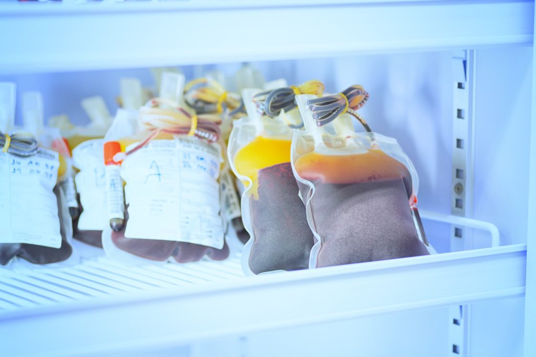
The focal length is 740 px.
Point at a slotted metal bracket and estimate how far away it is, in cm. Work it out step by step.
Position in the image: (463, 180)
Edges: (459, 354), (465, 52)
Size in pixels = √((465 − 459)² + (354 − 52)²) = 302 px
Physical size ≈ 37.0 cm
Depth = focal length × physical size ÷ size in pixels = 740 × 37.0 ÷ 302 = 90.7 cm
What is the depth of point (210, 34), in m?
0.675
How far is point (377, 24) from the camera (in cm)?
70.0
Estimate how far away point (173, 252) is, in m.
0.924
